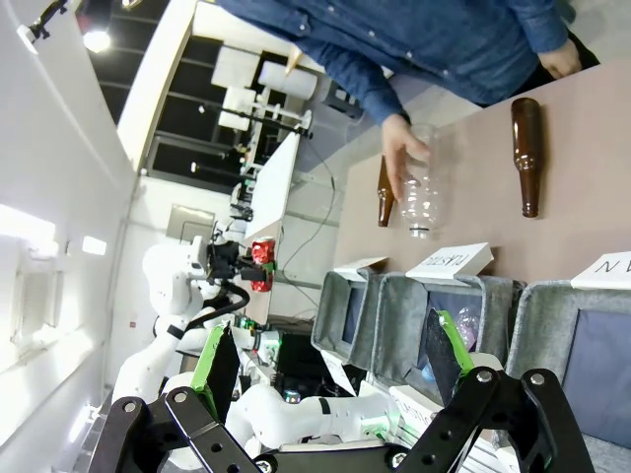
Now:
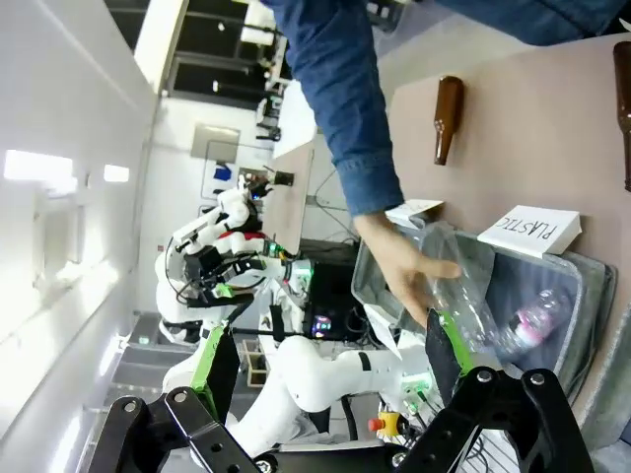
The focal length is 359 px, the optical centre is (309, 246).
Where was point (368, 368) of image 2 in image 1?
[328, 411]
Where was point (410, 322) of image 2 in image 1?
[362, 359]
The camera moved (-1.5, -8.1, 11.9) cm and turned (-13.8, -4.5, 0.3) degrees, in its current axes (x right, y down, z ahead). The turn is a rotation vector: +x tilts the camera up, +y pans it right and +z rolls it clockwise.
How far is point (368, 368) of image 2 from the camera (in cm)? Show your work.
Match in image 1: (328, 411)
Lens distortion: too large to triangulate
Depth by eye: about 77.0 cm
